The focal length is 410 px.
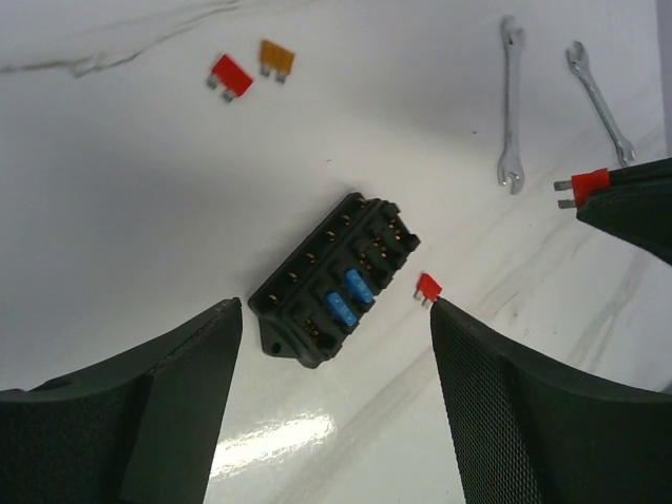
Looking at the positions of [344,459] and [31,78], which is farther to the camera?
[344,459]

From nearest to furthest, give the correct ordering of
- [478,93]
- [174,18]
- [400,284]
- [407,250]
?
[174,18] → [407,250] → [400,284] → [478,93]

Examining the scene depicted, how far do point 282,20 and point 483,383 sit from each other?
220 millimetres

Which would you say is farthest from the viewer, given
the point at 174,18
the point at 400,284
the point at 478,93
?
the point at 478,93

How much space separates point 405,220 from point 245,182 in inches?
4.52

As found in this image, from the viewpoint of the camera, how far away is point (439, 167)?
0.301 meters

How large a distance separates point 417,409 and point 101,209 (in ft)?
0.725

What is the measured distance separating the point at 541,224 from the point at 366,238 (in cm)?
23.4

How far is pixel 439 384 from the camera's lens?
28.7 cm

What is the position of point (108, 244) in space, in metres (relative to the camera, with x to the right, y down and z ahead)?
(-0.098, -0.003, 0.176)

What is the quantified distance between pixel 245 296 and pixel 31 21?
14.6cm

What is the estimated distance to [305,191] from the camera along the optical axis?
9.23 inches

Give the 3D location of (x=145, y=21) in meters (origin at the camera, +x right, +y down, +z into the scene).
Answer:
(-0.088, -0.107, 0.190)

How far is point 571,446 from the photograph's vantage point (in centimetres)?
6.3

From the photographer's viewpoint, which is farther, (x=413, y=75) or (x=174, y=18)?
(x=413, y=75)

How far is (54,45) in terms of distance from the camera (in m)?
0.169

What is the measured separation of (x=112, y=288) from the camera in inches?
6.93

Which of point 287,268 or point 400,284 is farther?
point 400,284

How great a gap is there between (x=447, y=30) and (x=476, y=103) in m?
0.060

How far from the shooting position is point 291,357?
0.706 ft

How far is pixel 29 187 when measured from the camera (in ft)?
0.529

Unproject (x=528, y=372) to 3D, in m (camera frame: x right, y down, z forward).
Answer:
(0.036, 0.023, 0.077)

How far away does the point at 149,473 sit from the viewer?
0.260 feet
